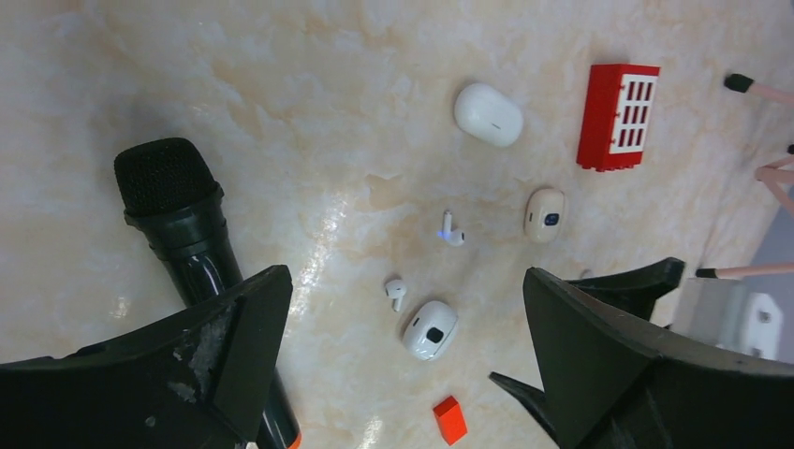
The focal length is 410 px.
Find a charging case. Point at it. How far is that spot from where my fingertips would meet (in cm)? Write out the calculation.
Where the fingertips would meet: at (403, 277), depth ≈ 14.9 cm
Charging case: at (489, 117), depth ≈ 31.5 cm
Forward = object depth - fingertip depth = 31.5 - 14.9 = 16.6 cm
Right of the fingertips ≈ 6.7 cm
Down from the fingertips ≈ -10.3 cm
Total distance = √(forward² + right² + down²) = √(16.6² + 6.7² + (-10.3)²) = 20.7 cm
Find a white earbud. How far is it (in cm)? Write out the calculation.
Location: (453, 236)
Opposite edges: (443, 220), (458, 245)
Span in the image = √((458 - 443)² + (245 - 220)²) = 29 px
True span ≈ 2.6 cm
Distance from the camera = focal length × true span / span in the image = 410 × 2.6 / 29 = 36.8 cm
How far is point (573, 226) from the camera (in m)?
0.446
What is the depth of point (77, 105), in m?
0.209
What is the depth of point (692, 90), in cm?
48.6
